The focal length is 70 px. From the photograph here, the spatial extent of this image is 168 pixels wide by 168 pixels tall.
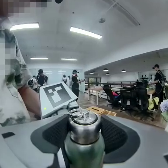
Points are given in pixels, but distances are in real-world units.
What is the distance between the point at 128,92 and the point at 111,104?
1418 millimetres

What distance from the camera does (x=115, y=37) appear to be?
2777 mm

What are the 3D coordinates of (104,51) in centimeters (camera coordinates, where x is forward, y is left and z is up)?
(365.7, -126.1, 195.9)

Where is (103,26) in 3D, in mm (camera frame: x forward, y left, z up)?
(2262, -839, 2483)

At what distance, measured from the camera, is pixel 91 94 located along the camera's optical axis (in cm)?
517.7

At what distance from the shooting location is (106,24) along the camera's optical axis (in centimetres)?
210.2

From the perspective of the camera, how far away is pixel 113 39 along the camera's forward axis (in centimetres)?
293.1

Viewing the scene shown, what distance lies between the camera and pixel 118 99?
239.5cm

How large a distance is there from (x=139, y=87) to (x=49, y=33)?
4.147 m

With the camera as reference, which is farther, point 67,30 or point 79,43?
point 79,43

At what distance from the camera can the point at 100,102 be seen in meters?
3.360

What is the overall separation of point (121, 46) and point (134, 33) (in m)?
0.843

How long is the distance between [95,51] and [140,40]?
2.975 m

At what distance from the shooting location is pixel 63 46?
3.761 metres

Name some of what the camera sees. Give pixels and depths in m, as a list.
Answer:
- steel lid (83, 127): 0.076 m

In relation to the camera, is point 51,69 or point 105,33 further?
point 51,69

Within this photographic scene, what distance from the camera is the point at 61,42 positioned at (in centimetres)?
330.6

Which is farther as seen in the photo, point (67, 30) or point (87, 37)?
point (87, 37)
